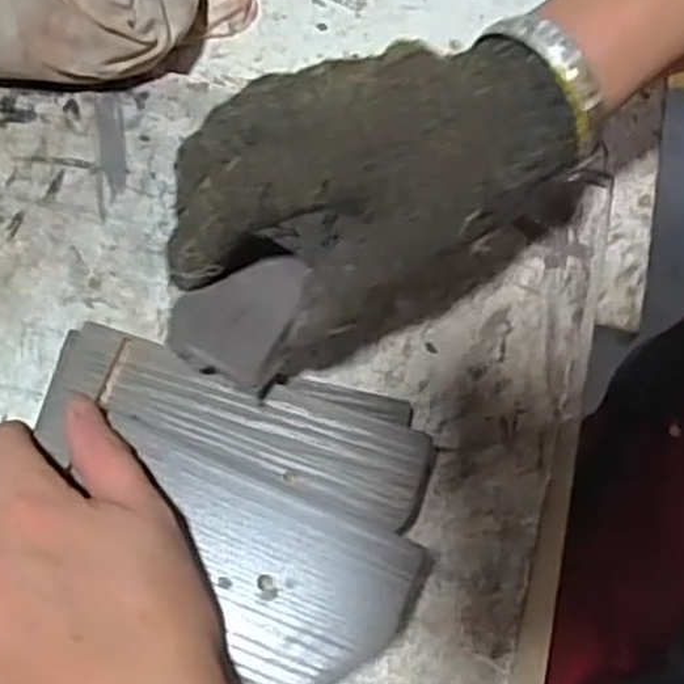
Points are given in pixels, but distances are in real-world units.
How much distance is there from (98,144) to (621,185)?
0.257m

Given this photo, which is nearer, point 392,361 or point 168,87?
point 392,361

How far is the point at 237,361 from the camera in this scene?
31.1 centimetres

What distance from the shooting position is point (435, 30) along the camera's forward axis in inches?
18.18

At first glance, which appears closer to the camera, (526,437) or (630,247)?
(526,437)

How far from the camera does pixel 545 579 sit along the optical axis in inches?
13.60

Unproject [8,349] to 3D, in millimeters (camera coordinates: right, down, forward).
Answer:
(-145, 3, 368)

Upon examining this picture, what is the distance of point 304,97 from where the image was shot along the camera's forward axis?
292 millimetres

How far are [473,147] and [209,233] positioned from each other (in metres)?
0.095

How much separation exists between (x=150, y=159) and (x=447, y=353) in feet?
0.551

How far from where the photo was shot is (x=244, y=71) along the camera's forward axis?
1.457 feet

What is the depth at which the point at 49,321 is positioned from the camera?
372 millimetres

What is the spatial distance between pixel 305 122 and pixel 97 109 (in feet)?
0.562

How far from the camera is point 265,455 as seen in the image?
323mm

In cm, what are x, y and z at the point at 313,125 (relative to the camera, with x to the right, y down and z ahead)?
(-0.9, -7.2, 28.2)

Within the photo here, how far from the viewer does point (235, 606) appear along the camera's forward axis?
29.0cm

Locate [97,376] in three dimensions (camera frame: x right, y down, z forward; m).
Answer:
(-0.096, 0.013, 0.335)

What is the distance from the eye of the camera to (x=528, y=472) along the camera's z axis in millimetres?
358

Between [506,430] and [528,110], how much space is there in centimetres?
13.7

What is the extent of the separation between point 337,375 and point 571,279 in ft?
0.382
